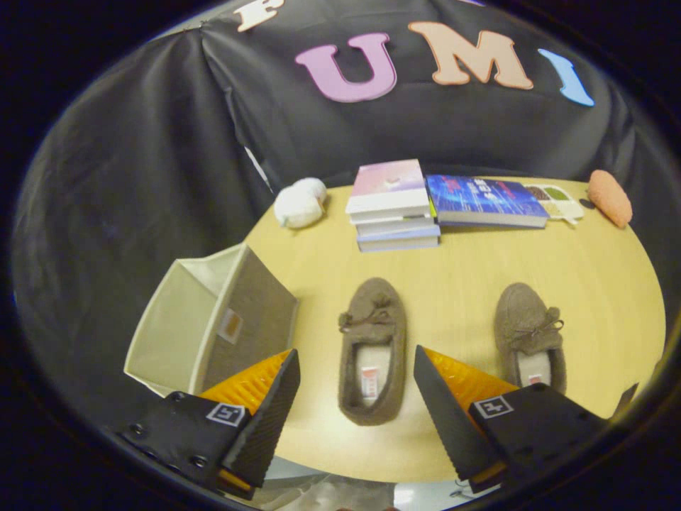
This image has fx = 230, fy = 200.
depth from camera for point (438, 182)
0.49 meters.

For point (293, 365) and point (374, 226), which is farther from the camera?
Point (374, 226).

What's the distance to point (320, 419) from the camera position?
0.24 meters.

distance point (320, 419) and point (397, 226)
0.39 meters.

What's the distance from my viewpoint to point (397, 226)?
0.43 meters.

